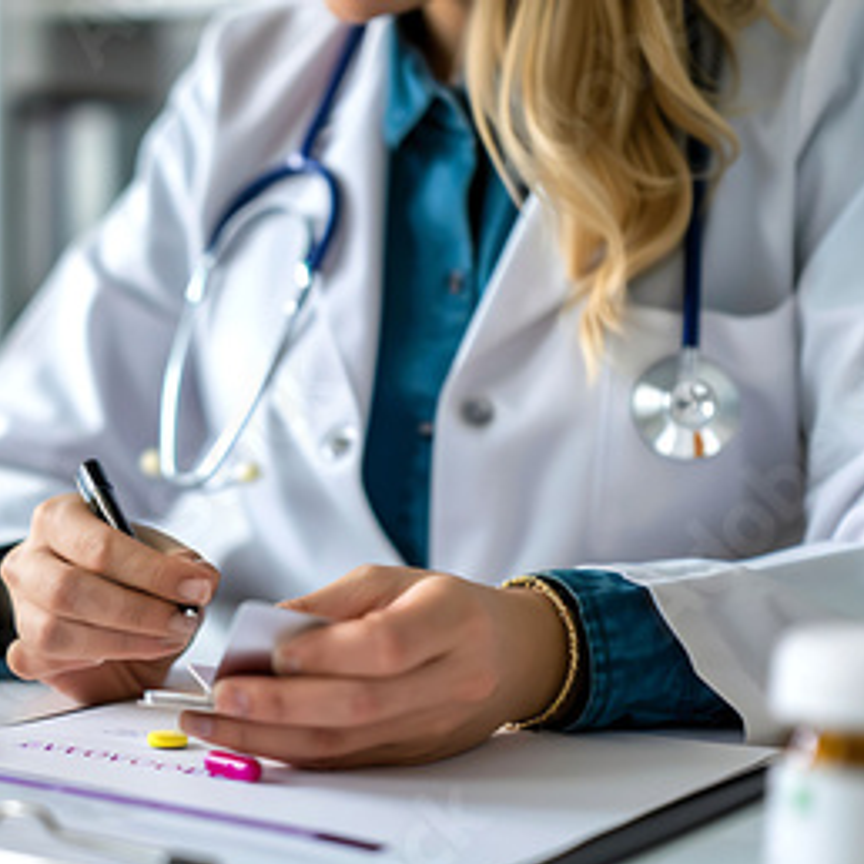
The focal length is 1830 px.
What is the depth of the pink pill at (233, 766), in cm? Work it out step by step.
Opposite edges: (203, 761), (263, 772)
True span ~ 2.6 cm
Span in pixels = sqrt((263 - 203)**2 + (772 - 761)**2) = 61 px
Depth = focal length * true span / span in pixels = 1830 * 2.6 / 61 = 78.0 cm
